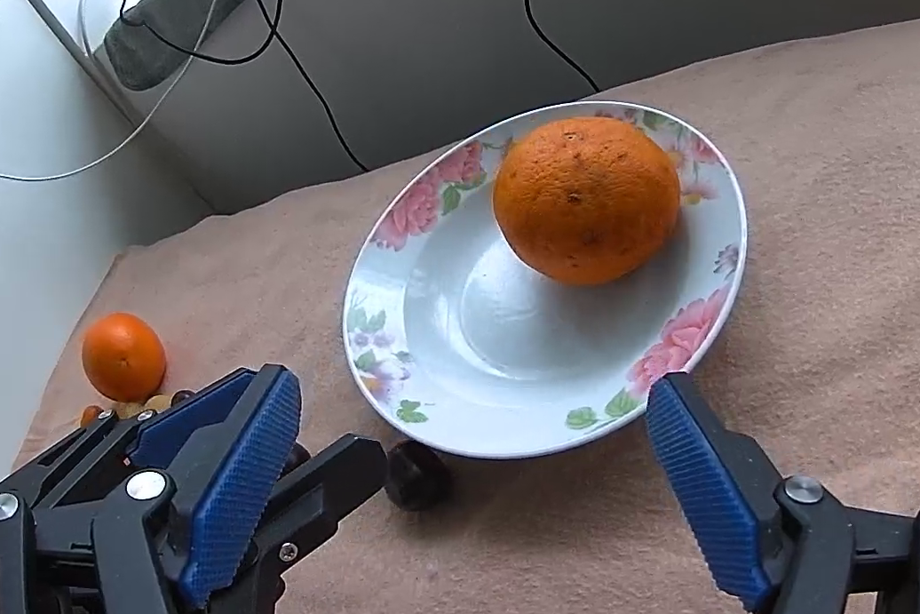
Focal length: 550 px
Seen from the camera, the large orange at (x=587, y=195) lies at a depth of 191 mm.
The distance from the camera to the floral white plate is 232 mm.
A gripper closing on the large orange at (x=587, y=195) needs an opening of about 71 mm.
